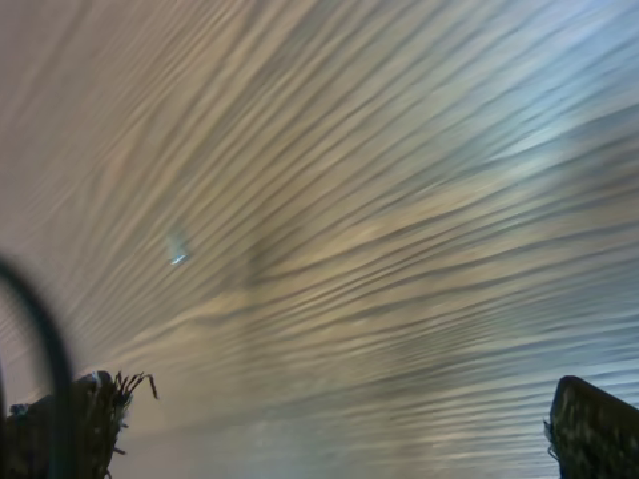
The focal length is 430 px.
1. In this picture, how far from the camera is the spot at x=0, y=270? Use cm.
46
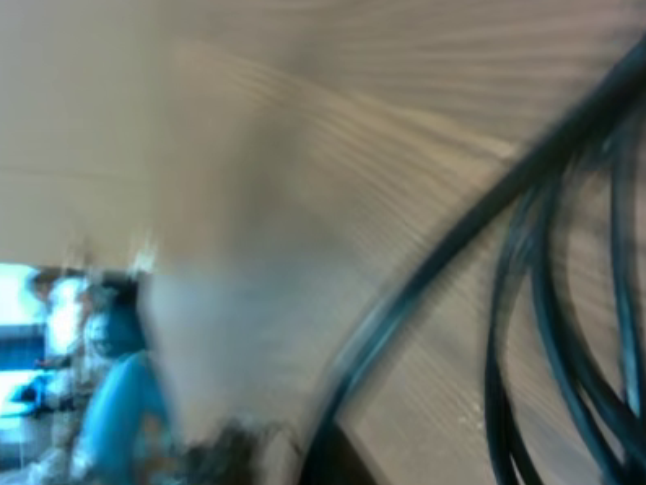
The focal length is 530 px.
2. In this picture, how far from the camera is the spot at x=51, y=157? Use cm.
74
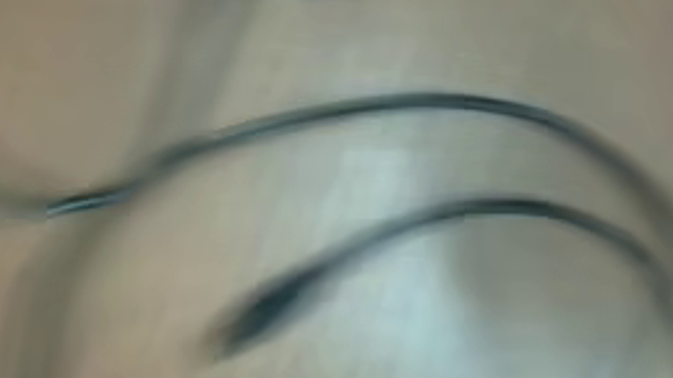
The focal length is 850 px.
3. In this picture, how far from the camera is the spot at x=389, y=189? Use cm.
27
